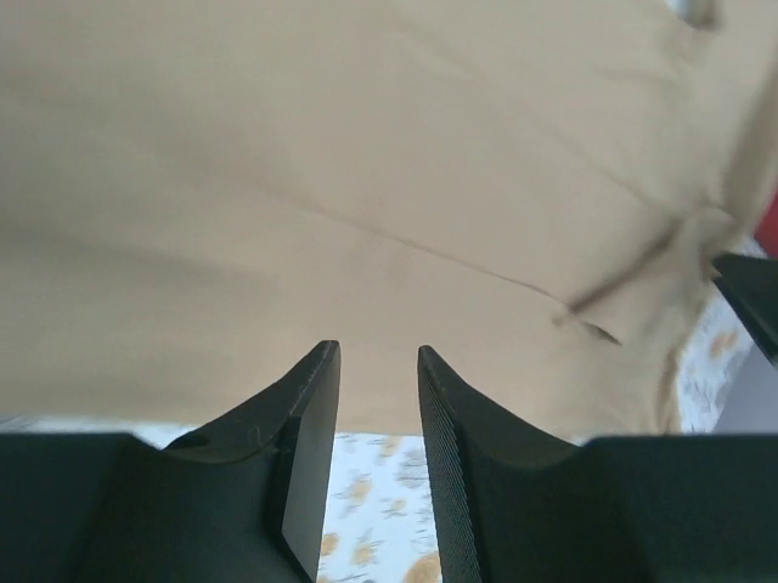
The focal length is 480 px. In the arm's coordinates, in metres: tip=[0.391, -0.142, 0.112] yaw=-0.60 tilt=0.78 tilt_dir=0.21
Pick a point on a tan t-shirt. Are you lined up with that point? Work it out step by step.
Tan t-shirt: pixel (389, 182)
Going straight down, the gripper lands at: (260, 275)
Gap right in the image ≈ 0.073 m
Gap up in the image ≈ 0.039 m
Image right, in the arm's axes = (cos(yaw), sin(yaw)) = (cos(-0.60), sin(-0.60)) = (0.825, -0.565)
Image up, in the arm's axes = (-sin(yaw), cos(yaw)) = (0.565, 0.825)
Move = gap right × image right + gap up × image up = 0.073 × (0.825, -0.565) + 0.039 × (0.565, 0.825) = (0.082, -0.009) m
Target = tip + move = (0.391, -0.142) + (0.082, -0.009) = (0.473, -0.151) m
Length of the move = √(0.082² + (-0.009)²) = 0.082 m
Lined up (within 0.02 m)? 0.082 ≥ 0.02, so no
